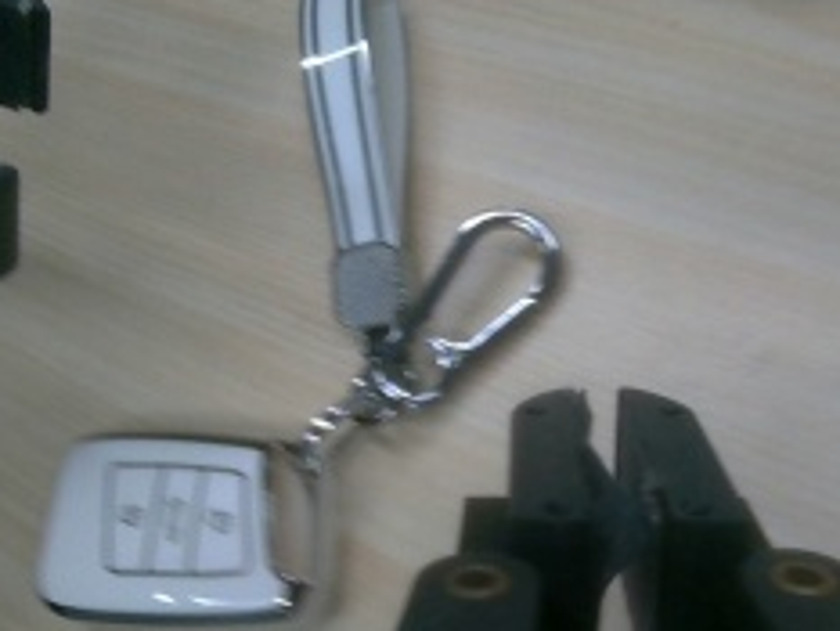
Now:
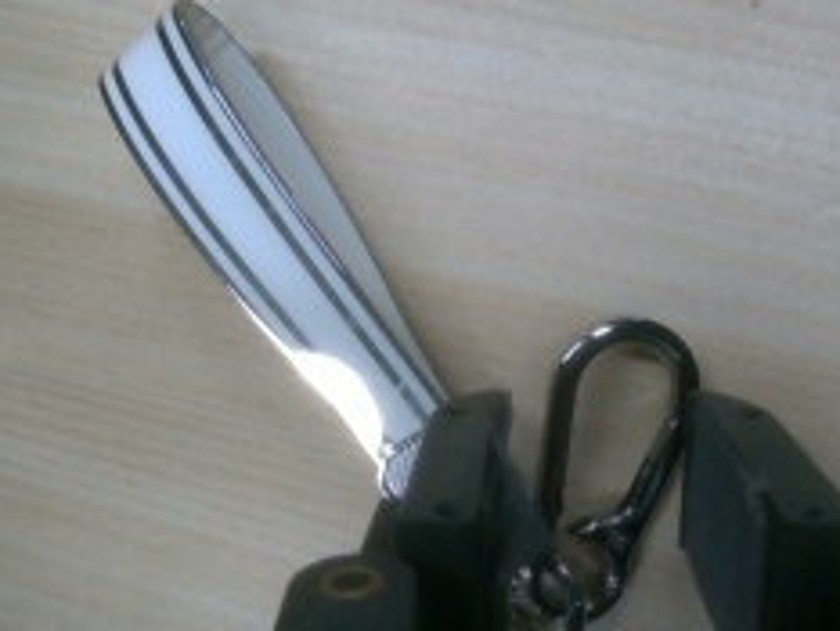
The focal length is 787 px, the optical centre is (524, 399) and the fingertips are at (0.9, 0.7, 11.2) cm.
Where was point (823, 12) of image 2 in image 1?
[719, 32]
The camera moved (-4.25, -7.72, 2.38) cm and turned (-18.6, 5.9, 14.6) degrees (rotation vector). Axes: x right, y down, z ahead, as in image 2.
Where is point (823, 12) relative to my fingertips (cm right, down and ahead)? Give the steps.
Same point in image 1: (719, 32)
Lens distortion: small
Without the rotation = (719, 32) rotated by (18.6, -5.9, -14.6) degrees = (515, -378)
Disparity in y = -378 - 12 = -390 px
Pixels from centre = -378 - 399 = -777 px
Depth = (focal length * move down - pixels from centre * move ahead) / disparity = (787 * (-7.72) - (-777) * 2.38) / (-390) = (-6075.64 - (-1849.26)) / (-390) = -4226.38 / (-390) = 10.8 cm
Right of the camera = (x - centre x) * depth / focal length = (823 - 524) * 10.8 / 787 = 4.1 cm
Down from the camera = (y - centre y) * depth / focal length = (12 - 399) * 10.8 / 787 = -5.3 cm
From the fingertips = (right, down, depth) - fingertips = (4.1, -5.3, 10.8) - (0.9, 0.7, 11.2) = (3.2, -6.0, -0.4) cm
Between the fingers? no
